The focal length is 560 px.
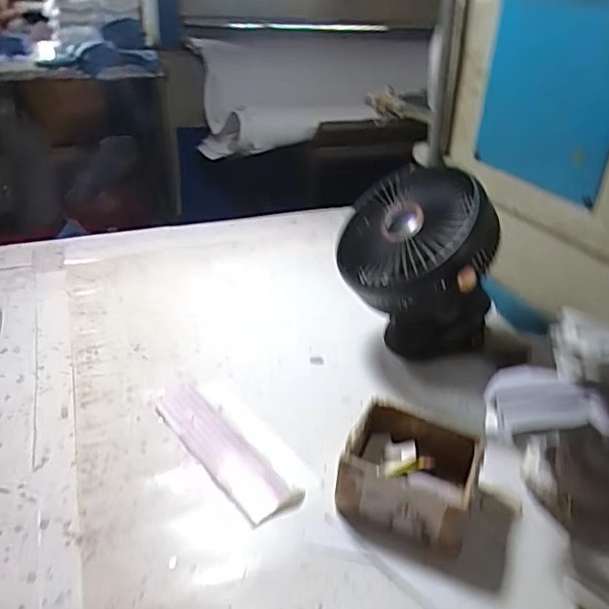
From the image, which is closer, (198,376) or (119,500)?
(119,500)

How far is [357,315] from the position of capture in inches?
32.27

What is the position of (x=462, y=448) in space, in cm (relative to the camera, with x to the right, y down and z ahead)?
(15.6, 14.2, 55.7)

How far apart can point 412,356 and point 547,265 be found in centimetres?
30.4

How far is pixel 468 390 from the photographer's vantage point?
0.715m

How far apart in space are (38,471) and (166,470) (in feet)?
0.414

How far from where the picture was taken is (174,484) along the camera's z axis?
57.5cm

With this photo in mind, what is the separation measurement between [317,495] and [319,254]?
50.1 centimetres

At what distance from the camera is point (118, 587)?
0.470m

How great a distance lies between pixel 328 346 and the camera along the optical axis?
77.1 centimetres

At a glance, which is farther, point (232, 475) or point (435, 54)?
point (435, 54)

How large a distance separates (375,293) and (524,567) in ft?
1.050

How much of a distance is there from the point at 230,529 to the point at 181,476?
3.38 inches

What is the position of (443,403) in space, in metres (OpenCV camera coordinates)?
(0.174, 0.125, 0.708)

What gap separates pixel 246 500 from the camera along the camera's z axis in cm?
55.9

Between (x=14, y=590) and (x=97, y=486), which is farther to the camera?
(x=97, y=486)

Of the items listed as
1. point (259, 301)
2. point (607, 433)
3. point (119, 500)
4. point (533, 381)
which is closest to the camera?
point (607, 433)

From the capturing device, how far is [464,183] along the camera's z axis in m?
0.671

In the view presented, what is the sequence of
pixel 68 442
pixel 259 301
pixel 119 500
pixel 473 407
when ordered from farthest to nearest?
pixel 259 301 > pixel 473 407 > pixel 68 442 > pixel 119 500

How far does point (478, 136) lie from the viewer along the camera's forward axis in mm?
907

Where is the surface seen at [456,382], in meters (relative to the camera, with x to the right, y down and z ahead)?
(0.196, 0.100, 0.727)

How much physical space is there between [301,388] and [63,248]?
57.3 centimetres

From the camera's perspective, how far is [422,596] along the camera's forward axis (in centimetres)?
47.3
